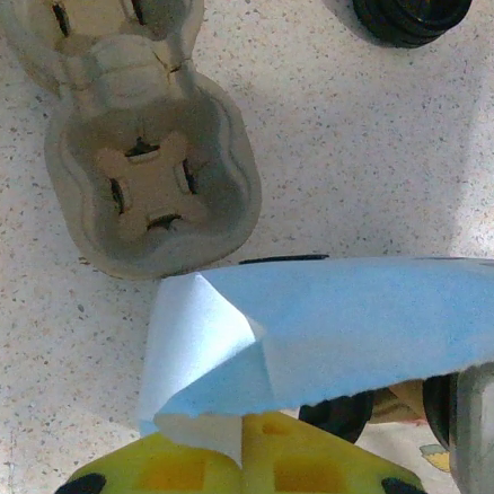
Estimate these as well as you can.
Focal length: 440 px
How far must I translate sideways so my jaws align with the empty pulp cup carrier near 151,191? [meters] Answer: The TCP must translate sideways to align with the empty pulp cup carrier near 151,191, by 0.056 meters left.
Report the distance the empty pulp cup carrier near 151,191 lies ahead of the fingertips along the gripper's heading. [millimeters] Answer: Along the gripper's pointing direction, the empty pulp cup carrier near 151,191 lies ahead of the fingertips by 192 millimeters.
